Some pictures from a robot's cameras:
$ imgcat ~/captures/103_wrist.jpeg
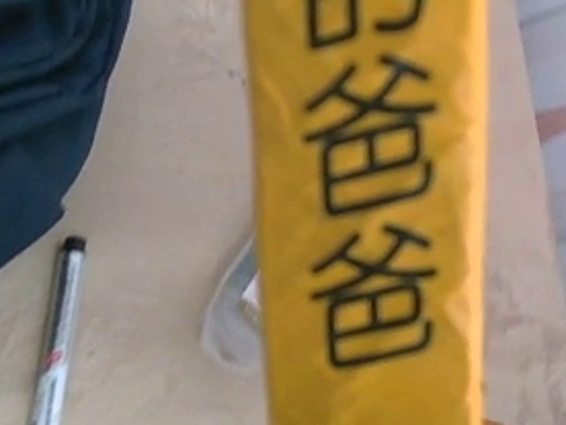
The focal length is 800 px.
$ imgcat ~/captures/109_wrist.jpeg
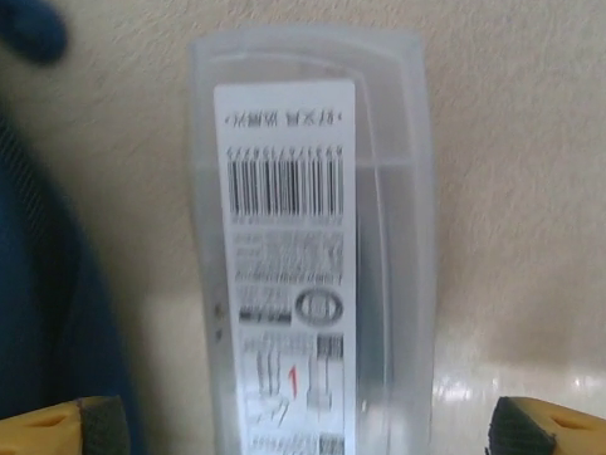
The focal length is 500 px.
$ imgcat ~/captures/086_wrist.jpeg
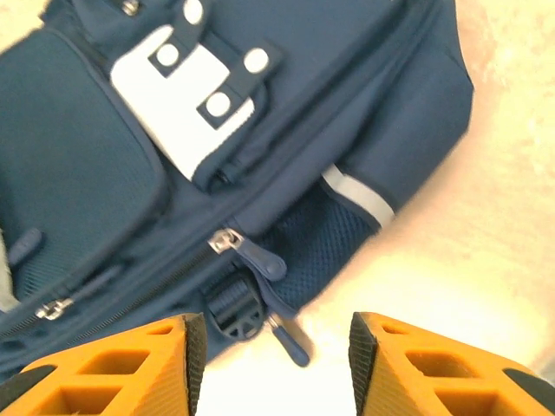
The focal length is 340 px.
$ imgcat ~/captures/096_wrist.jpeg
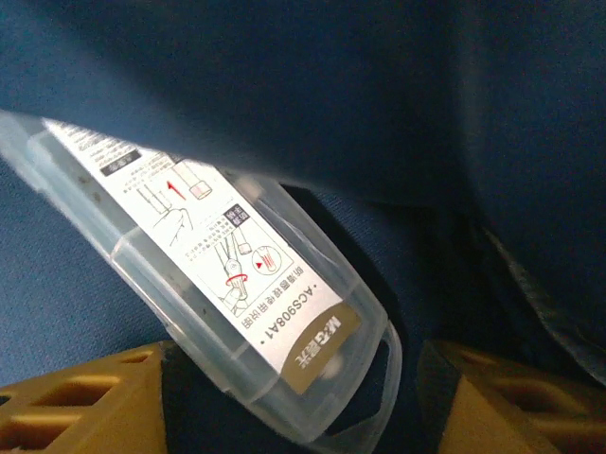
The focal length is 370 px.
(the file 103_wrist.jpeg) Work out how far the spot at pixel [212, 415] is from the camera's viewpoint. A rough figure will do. About 39 centimetres
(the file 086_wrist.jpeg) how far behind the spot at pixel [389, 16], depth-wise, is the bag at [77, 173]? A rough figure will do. About 3 centimetres
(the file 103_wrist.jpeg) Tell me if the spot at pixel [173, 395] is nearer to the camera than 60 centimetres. Yes
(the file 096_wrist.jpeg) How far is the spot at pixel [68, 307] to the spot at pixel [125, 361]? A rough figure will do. About 3 centimetres
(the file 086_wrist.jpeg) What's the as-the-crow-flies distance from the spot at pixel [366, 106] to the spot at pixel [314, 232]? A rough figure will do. About 7 centimetres
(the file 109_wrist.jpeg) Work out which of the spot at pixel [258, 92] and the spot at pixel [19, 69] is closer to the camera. The spot at pixel [258, 92]
